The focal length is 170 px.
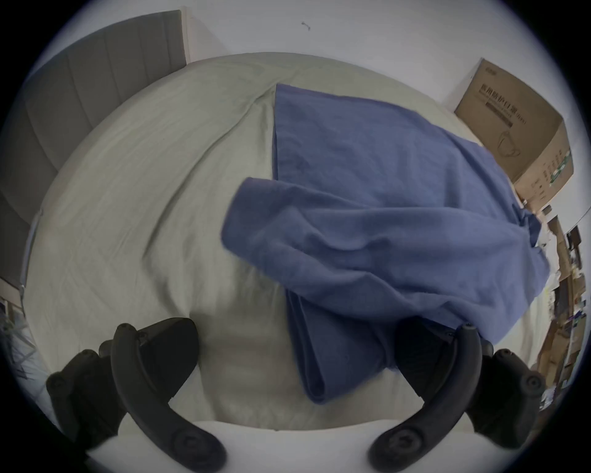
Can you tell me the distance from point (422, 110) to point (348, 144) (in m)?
0.38

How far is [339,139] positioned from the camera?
0.470ft

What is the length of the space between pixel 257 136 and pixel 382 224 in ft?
0.46

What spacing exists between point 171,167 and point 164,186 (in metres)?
0.02

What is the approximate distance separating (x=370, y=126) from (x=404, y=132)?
60 mm

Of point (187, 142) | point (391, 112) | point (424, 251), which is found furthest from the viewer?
point (391, 112)

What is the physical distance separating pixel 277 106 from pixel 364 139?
10.3cm

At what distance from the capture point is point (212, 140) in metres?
0.13

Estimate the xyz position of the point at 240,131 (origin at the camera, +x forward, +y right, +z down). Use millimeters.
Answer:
(135, -50, -96)

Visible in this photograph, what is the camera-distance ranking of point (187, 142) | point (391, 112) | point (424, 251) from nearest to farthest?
point (187, 142)
point (424, 251)
point (391, 112)

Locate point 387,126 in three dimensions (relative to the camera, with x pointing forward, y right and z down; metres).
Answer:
(0.174, 0.116, -0.140)

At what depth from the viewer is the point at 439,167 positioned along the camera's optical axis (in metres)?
0.16

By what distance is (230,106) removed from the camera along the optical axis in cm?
15.7

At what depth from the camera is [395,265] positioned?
5.72 inches

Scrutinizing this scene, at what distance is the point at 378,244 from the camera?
6.00 inches

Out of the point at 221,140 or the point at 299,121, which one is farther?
the point at 299,121

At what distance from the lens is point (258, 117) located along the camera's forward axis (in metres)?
0.15

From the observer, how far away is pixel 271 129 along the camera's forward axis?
0.14 m

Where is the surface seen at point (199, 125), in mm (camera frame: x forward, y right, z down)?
(137, -98, -114)

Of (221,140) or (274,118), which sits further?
(274,118)

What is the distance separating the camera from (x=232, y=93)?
0.586ft

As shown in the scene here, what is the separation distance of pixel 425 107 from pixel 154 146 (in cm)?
63.0

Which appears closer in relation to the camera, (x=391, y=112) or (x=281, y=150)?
(x=281, y=150)
